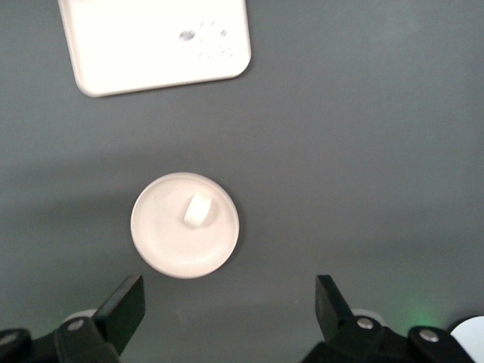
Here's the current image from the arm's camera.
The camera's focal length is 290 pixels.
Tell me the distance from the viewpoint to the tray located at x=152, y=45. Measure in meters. Measured from the camera, the tray located at x=152, y=45 is 0.504 meters away.
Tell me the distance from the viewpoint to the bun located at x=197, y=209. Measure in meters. Measured from the camera, the bun located at x=197, y=209 is 0.506 meters away.
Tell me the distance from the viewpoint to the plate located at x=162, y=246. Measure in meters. Measured from the camera, the plate located at x=162, y=246 is 0.558 meters away.
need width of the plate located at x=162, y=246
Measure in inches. For the plate located at x=162, y=246, the width is 7.8 inches.
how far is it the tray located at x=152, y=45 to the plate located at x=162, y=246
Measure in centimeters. A straight line from the tray located at x=152, y=45 to the plate located at x=162, y=246 would be 36.3 centimeters long.
